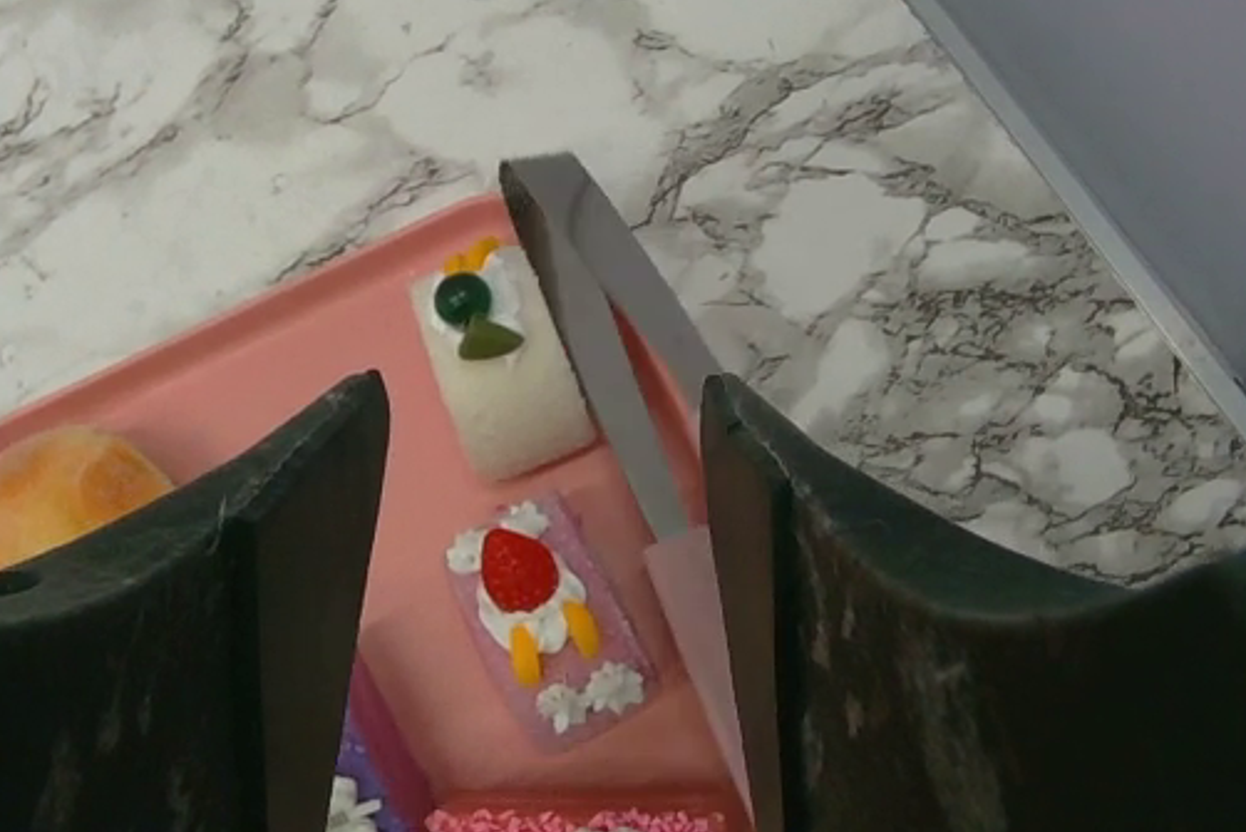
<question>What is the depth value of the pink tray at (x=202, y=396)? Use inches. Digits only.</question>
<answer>11.8</answer>
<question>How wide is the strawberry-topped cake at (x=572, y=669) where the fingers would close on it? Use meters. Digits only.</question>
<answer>0.033</answer>
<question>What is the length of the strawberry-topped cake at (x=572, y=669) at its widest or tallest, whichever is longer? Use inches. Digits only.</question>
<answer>2.2</answer>
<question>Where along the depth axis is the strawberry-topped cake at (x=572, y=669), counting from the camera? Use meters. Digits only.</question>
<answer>0.222</answer>
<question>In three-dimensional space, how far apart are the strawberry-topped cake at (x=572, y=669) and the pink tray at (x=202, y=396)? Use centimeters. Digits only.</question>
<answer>14.9</answer>
